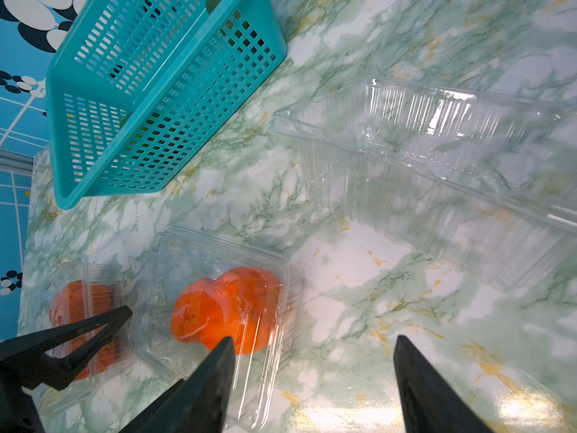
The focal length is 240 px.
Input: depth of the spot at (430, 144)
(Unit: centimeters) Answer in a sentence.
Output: It's roughly 20.5 cm from the lens.
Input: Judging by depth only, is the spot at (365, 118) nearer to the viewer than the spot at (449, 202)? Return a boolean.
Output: false
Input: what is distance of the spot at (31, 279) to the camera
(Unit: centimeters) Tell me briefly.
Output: 54.9 cm.
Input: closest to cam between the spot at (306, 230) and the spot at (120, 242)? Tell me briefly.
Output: The spot at (306, 230), by the look of it.
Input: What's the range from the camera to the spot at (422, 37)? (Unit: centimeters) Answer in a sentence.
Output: That's 22.1 cm.
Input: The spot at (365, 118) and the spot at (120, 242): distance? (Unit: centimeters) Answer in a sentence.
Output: My estimate is 40.8 cm.
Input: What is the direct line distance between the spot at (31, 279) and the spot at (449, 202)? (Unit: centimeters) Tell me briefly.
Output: Around 76.4 cm.
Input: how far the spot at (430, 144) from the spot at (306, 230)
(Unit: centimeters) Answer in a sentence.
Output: I'd say 13.7 cm.
